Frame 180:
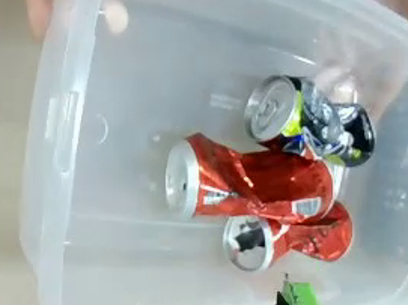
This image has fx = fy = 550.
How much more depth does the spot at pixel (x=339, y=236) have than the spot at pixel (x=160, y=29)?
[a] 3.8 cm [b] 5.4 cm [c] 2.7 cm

b

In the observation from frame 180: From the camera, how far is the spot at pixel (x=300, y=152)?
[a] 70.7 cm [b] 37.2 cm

b

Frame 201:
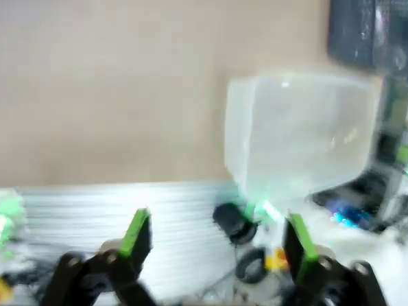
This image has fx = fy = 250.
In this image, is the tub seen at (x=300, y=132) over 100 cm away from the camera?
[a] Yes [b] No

b

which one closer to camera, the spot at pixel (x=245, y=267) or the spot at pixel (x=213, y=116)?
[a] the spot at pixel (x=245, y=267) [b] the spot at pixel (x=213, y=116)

b

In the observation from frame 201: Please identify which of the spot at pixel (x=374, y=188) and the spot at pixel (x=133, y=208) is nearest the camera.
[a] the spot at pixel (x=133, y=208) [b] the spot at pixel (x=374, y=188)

a

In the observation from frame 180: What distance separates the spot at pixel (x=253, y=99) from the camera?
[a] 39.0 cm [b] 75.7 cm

a

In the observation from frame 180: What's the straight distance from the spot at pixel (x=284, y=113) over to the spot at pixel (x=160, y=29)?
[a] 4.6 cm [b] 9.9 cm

b

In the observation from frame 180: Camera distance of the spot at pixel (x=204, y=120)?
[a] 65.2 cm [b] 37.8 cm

b

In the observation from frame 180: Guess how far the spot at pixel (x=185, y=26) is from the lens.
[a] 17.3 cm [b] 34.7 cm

b

